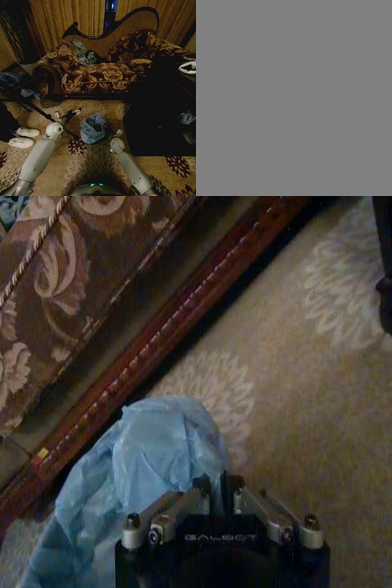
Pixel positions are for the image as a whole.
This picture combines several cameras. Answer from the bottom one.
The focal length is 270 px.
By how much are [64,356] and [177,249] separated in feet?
1.075

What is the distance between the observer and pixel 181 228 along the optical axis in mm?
568

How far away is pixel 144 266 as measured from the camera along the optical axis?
57.1 cm

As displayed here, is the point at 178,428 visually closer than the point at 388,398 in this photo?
Yes

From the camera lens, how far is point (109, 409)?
0.779 metres

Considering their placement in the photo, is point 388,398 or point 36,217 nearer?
point 388,398

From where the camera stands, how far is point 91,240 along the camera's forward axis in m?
0.532

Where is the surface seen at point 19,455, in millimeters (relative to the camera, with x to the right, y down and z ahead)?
(-521, 140, 781)

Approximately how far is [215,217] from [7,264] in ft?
1.509

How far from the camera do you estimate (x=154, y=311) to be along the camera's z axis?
0.709 m

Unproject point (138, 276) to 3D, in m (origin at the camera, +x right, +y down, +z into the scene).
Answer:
(-0.125, -0.188, 0.580)

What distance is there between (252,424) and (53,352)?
453mm

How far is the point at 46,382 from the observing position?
2.059 ft

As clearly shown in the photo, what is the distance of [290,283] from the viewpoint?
67.4 cm

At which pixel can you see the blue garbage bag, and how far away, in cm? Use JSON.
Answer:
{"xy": [151, 458], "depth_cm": 23.2}

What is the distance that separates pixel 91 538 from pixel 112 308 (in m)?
0.443

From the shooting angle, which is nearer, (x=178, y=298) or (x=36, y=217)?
(x=36, y=217)

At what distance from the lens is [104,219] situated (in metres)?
0.522
